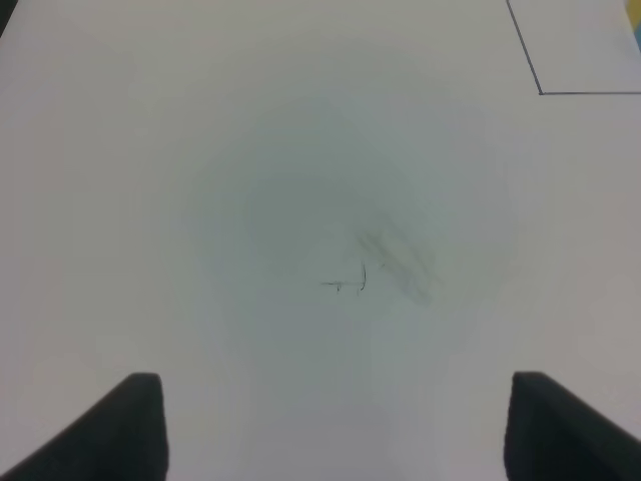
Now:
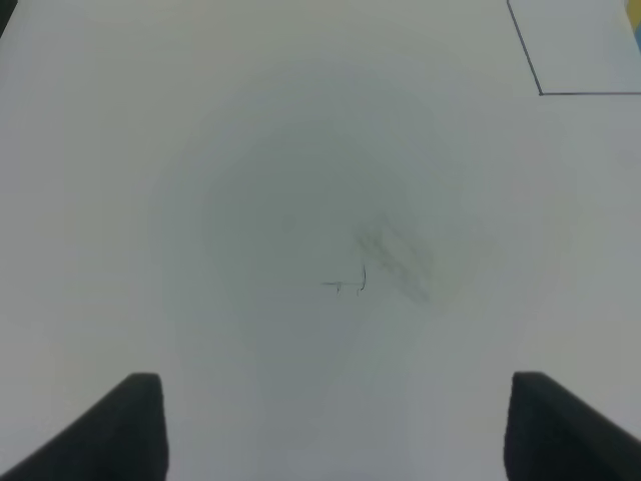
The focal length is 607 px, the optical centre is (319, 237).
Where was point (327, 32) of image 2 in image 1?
[326, 31]
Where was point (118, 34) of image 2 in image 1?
[117, 32]
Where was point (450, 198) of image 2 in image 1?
[450, 198]
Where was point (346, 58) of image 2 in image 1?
[345, 57]
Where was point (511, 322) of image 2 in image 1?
[511, 322]
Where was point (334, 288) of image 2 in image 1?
[333, 288]
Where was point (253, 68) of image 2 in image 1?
[253, 67]
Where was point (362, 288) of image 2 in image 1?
[361, 288]
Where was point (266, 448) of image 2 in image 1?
[266, 449]
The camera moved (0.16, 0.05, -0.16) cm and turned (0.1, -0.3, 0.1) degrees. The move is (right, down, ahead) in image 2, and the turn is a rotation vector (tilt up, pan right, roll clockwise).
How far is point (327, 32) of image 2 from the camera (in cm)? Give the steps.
Same point in image 1: (326, 31)
Lens distortion: small
With the camera's turn undone = (326, 31) rotated by (-0.1, 0.3, -0.1) degrees = (329, 32)
Shift in x = 329 − 327 = 2 px, too small to triangulate
Depth by eye ≈ 54.6 cm
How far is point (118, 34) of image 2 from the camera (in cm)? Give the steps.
Same point in image 1: (117, 32)
Lens distortion: small
With the camera's turn undone = (117, 32) rotated by (-0.1, 0.3, -0.1) degrees = (120, 34)
Shift in x = 120 − 118 = 2 px, too small to triangulate
Depth by eye ≈ 54.1 cm
